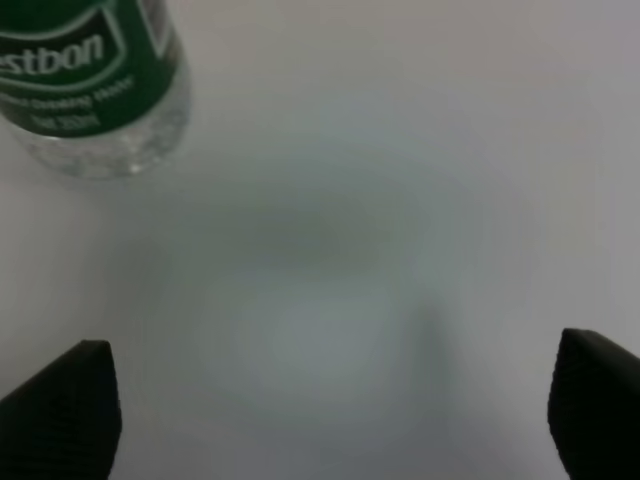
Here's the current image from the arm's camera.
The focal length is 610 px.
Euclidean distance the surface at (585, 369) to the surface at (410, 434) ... 0.052 m
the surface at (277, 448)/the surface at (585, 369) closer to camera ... The surface at (585, 369)
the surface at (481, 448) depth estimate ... 0.147 m
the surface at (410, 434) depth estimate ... 0.149 m
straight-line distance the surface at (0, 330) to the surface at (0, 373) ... 0.012 m
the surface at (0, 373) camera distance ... 0.158 m
